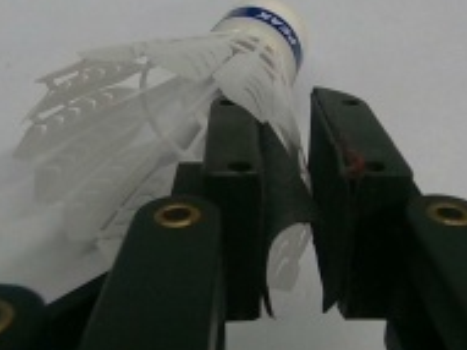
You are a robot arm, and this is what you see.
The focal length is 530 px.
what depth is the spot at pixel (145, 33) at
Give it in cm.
16.2 cm.

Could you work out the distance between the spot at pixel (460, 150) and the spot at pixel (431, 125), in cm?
1.1 cm.

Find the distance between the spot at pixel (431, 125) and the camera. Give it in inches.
6.3 in.

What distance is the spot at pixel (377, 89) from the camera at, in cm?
16.4 cm.

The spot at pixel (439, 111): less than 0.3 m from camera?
Yes.

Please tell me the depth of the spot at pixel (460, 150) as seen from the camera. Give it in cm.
15.8 cm.

